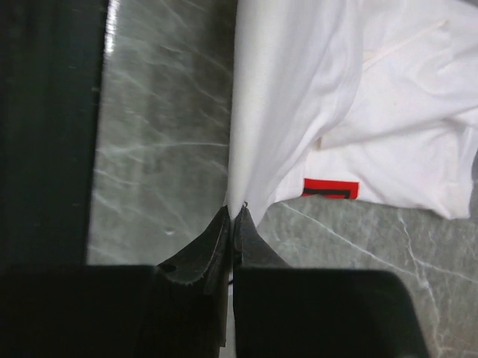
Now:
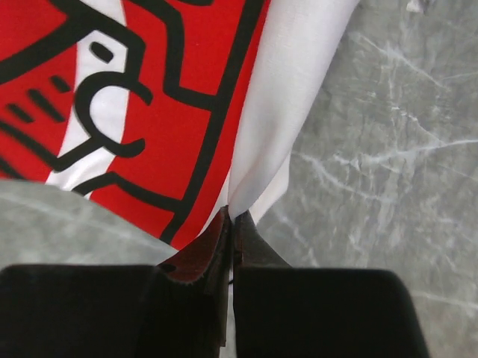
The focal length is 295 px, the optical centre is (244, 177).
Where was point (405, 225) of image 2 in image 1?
[453, 226]
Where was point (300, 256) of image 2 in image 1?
[404, 244]
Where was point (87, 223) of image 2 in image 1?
[305, 216]
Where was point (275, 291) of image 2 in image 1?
on the gripper
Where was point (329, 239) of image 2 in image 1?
[419, 233]
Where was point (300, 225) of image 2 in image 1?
[407, 223]
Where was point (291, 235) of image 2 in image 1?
[402, 229]
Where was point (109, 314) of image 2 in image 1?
on the gripper
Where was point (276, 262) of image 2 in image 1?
on the gripper
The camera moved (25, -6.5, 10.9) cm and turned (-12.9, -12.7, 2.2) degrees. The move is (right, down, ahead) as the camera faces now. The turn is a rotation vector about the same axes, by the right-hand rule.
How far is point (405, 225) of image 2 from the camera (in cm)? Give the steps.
Same point in image 1: (453, 226)
Lens distortion: small
Without the rotation = (453, 226) rotated by (12.9, 12.7, -2.2) degrees = (569, 151)
Shift in x = 569 - 405 = 164 px
Pixels from centre = 569 - 244 = 325 px
Depth = (focal length * move right - pixels from centre * move ahead) / shift = (295 * 25 - 325 * 10.9) / 164 = (7375 - 3542.5) / 164 = 3832.5 / 164 = 23.4 cm
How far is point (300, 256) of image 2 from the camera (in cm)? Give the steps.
Same point in image 1: (404, 244)
Lens distortion: small
Without the rotation = (404, 244) rotated by (12.9, 12.7, -2.2) degrees = (498, 173)
Shift in x = 498 - 300 = 198 px
Pixels from centre = 498 - 244 = 254 px
Depth = (focal length * move right - pixels from centre * move ahead) / shift = (295 * 25 - 254 * 10.9) / 198 = (7375 - 2768.6) / 198 = 4606.4 / 198 = 23.3 cm
